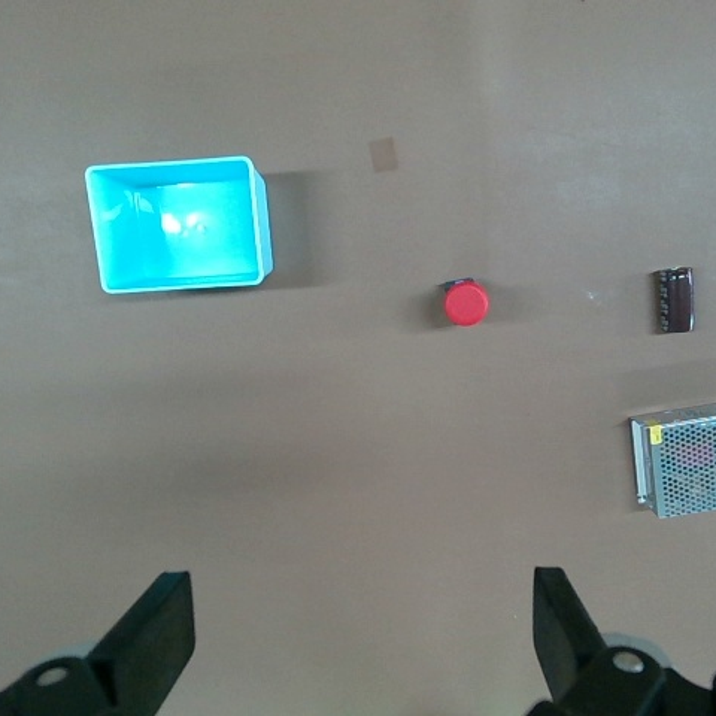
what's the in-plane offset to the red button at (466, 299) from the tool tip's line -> 6.5 cm right; 8.9 cm up.
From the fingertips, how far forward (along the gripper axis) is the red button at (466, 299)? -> 35.3 cm.
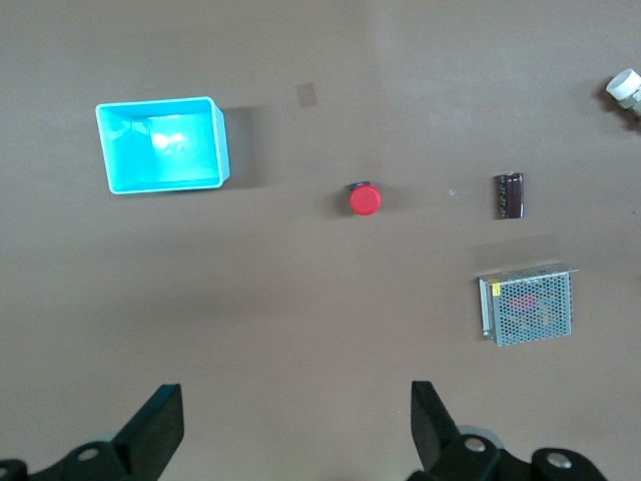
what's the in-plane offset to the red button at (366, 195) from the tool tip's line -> 6.3 cm right; 9.5 cm up.
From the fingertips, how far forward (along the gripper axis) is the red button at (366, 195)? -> 33.2 cm.
